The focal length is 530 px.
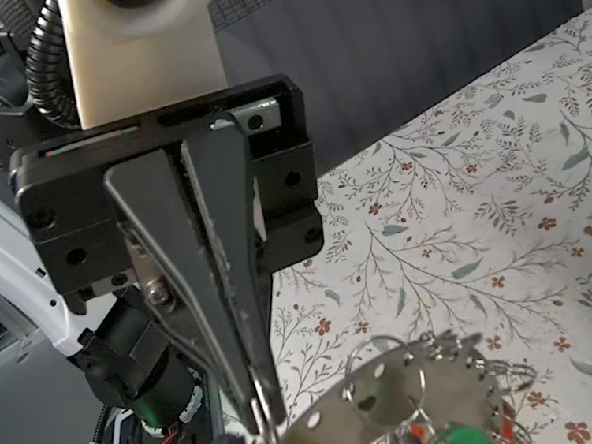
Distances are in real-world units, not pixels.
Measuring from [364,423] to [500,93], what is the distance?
26.09 inches

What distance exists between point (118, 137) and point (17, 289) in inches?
13.94

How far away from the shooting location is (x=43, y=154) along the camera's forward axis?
0.577 feet

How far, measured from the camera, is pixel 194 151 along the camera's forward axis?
0.166m

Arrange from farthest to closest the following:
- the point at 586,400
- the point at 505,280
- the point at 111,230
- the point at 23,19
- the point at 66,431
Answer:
the point at 66,431
the point at 505,280
the point at 586,400
the point at 23,19
the point at 111,230

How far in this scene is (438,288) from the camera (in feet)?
1.767

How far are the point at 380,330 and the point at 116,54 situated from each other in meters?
0.436

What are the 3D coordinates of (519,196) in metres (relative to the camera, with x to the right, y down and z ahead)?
(0.243, -0.028, 0.566)

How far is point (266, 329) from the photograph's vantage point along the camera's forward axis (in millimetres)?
143

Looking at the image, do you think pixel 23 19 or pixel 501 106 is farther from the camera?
pixel 501 106

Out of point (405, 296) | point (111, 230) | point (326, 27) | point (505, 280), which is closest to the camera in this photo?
point (111, 230)

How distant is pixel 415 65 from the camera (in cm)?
80.4

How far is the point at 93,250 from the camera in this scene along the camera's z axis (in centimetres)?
18.9

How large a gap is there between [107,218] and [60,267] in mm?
27

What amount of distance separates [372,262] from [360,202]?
10.8 centimetres

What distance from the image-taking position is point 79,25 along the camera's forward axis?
0.432 ft

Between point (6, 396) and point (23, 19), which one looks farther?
point (6, 396)

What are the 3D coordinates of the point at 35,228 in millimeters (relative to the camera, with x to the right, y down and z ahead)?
(-80, 1, 169)

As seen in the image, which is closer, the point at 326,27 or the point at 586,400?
the point at 586,400

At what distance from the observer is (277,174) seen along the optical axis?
0.663 feet

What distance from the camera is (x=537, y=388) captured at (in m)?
0.429

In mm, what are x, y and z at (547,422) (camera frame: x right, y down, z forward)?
(189, 139, 409)

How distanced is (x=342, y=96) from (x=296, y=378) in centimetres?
41.8
